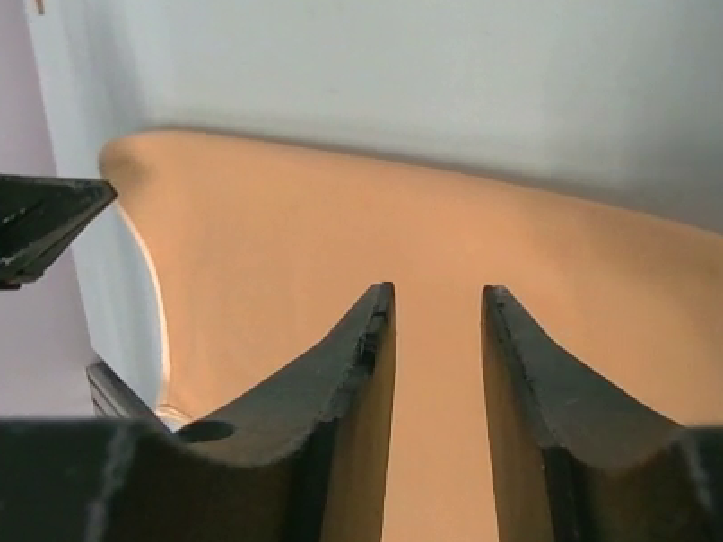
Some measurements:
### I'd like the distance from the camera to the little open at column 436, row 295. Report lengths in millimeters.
The little open at column 436, row 295 sits about 250 millimeters away.

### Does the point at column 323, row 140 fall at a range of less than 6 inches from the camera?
no

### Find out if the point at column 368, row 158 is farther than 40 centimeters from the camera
no

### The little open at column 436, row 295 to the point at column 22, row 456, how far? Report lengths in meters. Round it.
About 0.22 meters, straight-line.

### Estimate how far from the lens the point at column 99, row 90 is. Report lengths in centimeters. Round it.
I'd estimate 60 centimeters.

